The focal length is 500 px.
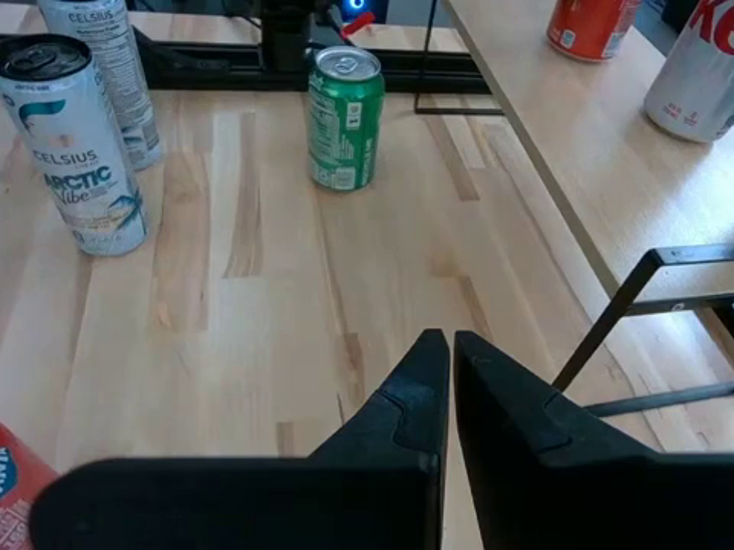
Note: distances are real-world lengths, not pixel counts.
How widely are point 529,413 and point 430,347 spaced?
30 mm

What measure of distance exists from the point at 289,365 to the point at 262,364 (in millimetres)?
20

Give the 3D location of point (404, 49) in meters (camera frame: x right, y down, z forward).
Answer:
(0.055, -0.319, 0.697)

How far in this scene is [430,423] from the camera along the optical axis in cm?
6.6

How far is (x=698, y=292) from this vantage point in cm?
25.4

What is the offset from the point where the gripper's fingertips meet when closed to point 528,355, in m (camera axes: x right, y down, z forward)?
(0.110, 0.047, 0.284)

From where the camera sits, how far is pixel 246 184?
492 millimetres

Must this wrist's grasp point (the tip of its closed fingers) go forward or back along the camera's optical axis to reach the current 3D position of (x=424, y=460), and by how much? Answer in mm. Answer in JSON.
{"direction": "back", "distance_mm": 51}

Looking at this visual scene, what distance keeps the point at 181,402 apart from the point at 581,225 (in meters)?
0.28

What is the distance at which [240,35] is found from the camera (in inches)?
26.98

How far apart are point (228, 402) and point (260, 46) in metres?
0.42

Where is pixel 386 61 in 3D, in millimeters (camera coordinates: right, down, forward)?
(26, -278, 644)

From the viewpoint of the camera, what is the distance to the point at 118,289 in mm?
402

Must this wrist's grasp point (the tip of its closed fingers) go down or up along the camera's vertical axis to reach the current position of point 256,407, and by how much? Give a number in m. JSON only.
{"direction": "down", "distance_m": 0.073}

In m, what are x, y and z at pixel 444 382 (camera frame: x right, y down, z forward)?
(0.012, 0.017, 0.079)

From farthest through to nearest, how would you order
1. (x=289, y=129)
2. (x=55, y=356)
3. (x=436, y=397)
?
1. (x=289, y=129)
2. (x=55, y=356)
3. (x=436, y=397)

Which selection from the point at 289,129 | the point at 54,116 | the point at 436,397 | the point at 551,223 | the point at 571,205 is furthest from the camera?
the point at 289,129

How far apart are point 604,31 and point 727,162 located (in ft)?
0.50

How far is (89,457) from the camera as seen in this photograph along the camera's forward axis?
32.0 centimetres

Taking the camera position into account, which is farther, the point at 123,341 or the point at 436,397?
the point at 123,341

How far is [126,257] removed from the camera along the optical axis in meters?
0.42

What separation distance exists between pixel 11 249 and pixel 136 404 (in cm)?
18.2

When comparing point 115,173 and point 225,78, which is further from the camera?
point 225,78

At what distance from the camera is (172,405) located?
34.5 cm

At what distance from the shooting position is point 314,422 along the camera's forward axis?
344 millimetres

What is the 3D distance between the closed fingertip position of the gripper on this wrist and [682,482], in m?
0.07

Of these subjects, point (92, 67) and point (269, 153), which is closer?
point (92, 67)
